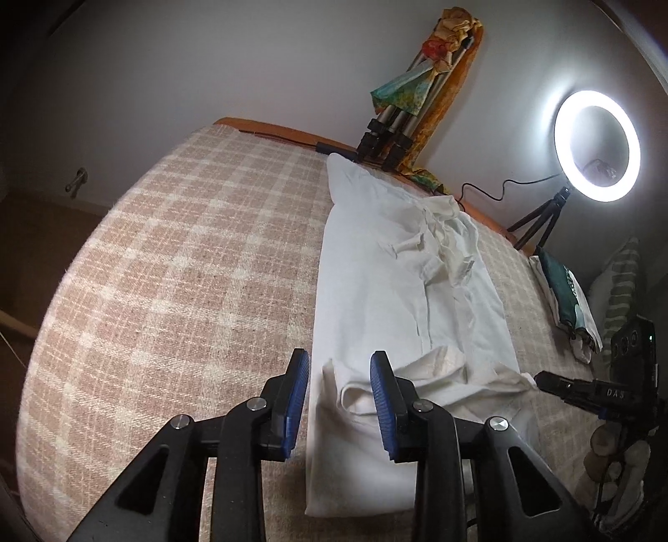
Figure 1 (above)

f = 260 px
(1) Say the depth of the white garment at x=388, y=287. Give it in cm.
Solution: 22.1cm
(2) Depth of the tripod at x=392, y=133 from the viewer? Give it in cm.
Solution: 35.2cm
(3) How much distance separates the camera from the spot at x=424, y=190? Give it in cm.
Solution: 40.9cm
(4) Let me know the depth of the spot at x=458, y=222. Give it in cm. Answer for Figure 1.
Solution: 35.6cm
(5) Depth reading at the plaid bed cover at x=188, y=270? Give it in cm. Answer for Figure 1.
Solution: 16.5cm
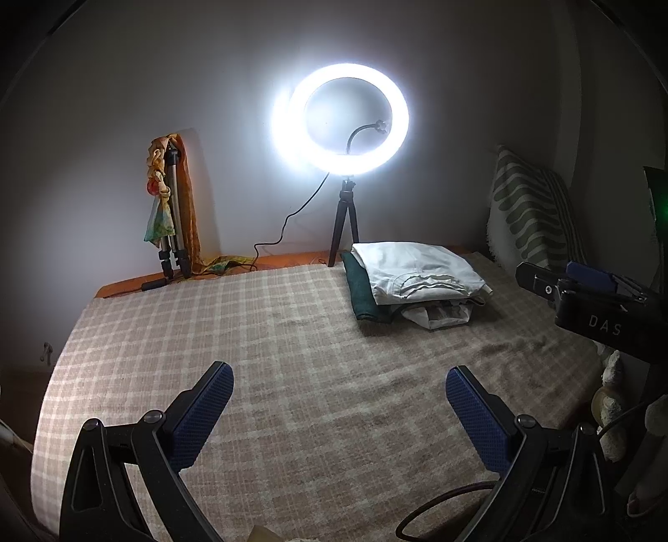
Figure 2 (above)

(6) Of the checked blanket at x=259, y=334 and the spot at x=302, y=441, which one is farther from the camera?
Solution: The checked blanket at x=259, y=334
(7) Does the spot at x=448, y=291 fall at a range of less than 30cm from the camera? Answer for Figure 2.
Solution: Nope
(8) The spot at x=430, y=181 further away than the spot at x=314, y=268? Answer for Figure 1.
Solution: Yep
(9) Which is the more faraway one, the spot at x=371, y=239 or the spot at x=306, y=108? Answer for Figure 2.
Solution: The spot at x=371, y=239
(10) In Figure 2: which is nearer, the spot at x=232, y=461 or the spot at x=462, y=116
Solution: The spot at x=232, y=461
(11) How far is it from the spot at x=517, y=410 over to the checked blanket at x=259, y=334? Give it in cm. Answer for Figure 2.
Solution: 43.3cm
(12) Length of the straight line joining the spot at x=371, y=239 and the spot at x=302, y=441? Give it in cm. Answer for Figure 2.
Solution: 57.8cm
